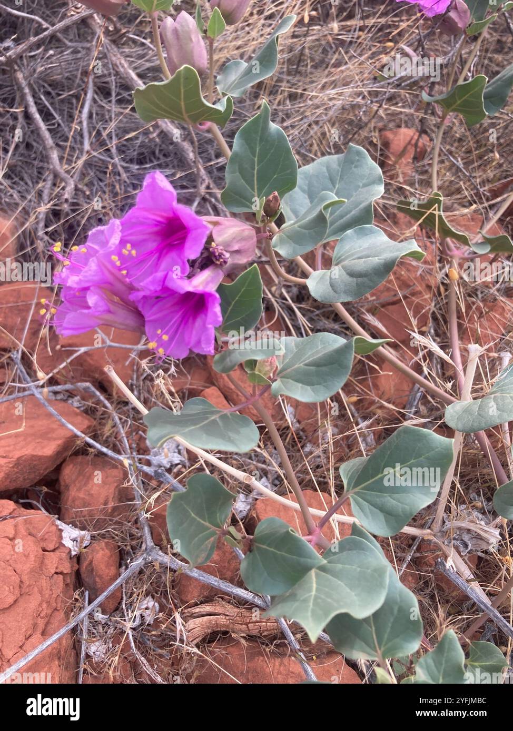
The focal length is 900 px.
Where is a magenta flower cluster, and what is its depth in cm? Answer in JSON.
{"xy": [147, 275], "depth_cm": 45.7}
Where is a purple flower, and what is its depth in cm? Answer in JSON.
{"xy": [96, 286], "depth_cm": 44.0}
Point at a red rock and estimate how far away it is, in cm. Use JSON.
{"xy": [262, 667], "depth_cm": 55.8}
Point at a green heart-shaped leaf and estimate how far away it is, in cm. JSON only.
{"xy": [382, 622], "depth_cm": 45.5}
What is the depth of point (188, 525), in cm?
47.6
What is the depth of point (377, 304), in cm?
70.7
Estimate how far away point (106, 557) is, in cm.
59.4
